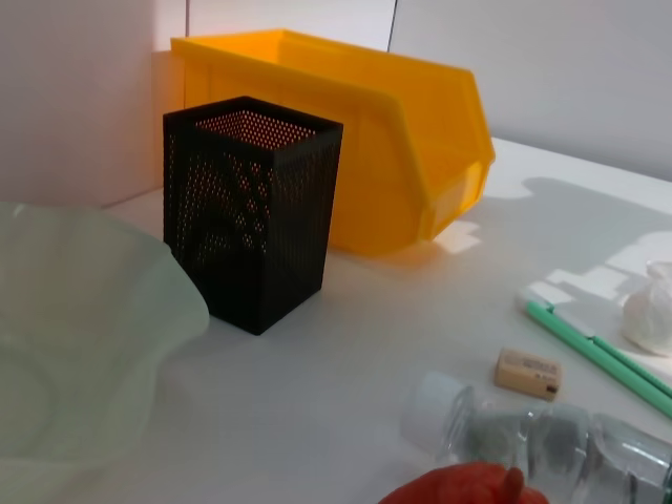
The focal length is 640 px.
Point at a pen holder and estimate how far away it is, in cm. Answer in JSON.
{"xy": [253, 210], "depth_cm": 32.9}
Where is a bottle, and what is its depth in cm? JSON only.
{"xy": [546, 442], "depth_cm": 24.7}
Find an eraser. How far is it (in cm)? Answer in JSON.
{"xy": [527, 374], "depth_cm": 33.7}
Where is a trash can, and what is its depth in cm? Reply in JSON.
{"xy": [357, 138], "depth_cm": 41.7}
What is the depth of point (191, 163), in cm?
33.5
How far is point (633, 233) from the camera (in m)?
0.562
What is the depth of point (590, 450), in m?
0.241
